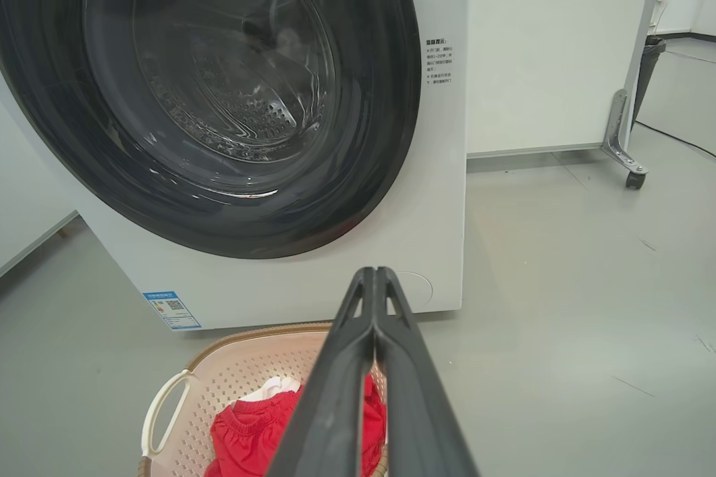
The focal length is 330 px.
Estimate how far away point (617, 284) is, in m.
0.68
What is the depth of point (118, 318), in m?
0.83
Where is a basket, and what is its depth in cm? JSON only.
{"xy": [250, 356], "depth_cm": 51.5}
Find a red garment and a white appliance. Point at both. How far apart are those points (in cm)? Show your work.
Red garment: pixel (248, 427), depth ≈ 46.4 cm
White appliance: pixel (248, 122), depth ≈ 46.3 cm
Gap in the image plane ≈ 43.1 cm
Depth gap = 46.4 - 46.3 = 0.1 cm
Distance = √(gap in the image plane² + depth gap²) = √(43.1² + 0.1²) = 43.1 cm
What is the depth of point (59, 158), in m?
0.42
